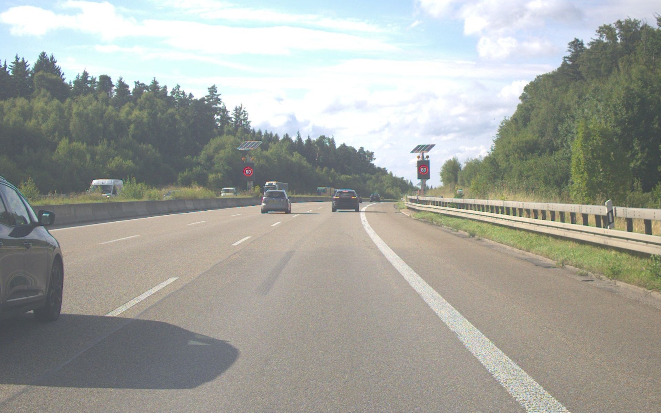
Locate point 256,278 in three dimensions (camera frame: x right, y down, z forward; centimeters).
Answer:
(-120, 127, 1973)

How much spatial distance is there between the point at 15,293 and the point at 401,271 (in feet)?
38.8

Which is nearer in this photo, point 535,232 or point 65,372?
point 65,372

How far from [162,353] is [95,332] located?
166cm

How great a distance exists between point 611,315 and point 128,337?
19.8 ft

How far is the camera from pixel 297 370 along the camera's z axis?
10010 millimetres

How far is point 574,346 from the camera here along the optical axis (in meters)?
11.7

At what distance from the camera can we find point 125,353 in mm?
10863

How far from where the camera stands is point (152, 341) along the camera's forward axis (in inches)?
459

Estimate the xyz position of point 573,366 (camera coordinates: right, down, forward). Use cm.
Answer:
(210, 140, 1010)

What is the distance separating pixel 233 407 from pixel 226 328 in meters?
4.75

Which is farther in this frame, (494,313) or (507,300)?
(507,300)

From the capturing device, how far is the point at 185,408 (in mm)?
8066

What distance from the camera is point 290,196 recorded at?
74474mm

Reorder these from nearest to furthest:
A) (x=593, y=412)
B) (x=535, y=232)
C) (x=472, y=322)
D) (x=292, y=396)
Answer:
(x=593, y=412) → (x=292, y=396) → (x=472, y=322) → (x=535, y=232)

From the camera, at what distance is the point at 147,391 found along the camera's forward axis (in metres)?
8.80

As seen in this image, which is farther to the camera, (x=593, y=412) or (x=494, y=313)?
(x=494, y=313)

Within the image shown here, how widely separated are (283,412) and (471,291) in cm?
987

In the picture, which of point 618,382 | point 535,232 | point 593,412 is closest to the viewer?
point 593,412

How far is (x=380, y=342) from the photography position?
11818mm

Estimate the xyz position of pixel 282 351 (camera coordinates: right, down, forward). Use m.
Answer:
(-0.43, 1.39, 11.10)

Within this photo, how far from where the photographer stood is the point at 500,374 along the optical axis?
31.9ft

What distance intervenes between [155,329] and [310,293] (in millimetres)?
4801
